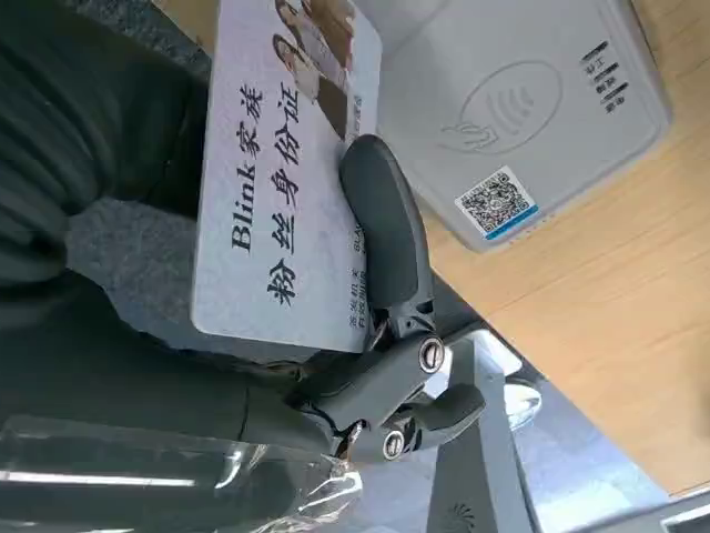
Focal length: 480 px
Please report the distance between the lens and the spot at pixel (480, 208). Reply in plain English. The spot at pixel (480, 208) lies at roughly 6.8 in from the camera.
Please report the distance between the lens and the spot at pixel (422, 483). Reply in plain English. The spot at pixel (422, 483) lies at roughly 82.6 in from the camera.
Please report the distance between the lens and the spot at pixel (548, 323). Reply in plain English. The spot at pixel (548, 323) lies at roughly 10.4 in from the camera.
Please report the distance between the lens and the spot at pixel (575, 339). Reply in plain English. The spot at pixel (575, 339) lies at roughly 10.8 in from the camera.
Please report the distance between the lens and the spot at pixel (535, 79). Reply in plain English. The spot at pixel (535, 79) lies at roughly 5.5 in from the camera.
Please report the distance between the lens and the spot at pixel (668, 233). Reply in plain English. The spot at pixel (668, 233) lies at roughly 8.7 in from the camera.
